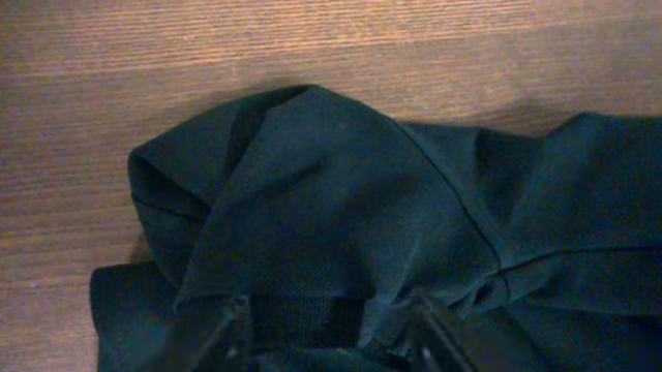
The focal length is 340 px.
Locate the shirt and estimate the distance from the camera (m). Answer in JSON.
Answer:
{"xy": [331, 186], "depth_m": 0.134}

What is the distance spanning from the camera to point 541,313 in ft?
0.499

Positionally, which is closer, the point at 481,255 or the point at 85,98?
the point at 481,255

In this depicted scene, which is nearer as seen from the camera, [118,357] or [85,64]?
[118,357]

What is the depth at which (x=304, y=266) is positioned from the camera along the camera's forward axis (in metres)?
0.119

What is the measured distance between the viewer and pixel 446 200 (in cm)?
14.3

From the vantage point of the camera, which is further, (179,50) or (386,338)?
(179,50)

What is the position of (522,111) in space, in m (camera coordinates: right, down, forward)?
(0.103, -0.041, 0.180)

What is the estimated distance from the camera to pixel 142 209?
14.1 centimetres

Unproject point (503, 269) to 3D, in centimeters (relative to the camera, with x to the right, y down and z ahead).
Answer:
(7.4, 3.5, 14.4)

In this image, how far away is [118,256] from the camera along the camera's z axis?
0.158 m

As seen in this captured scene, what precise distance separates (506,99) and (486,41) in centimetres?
3.5

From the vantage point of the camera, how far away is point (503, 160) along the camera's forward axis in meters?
0.159

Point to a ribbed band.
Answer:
[305,314]

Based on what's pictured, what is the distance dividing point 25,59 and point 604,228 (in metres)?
0.297

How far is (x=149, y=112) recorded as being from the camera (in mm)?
169

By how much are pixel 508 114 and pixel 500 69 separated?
2.5 centimetres

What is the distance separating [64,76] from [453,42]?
8.06 inches

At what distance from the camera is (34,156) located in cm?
16.3
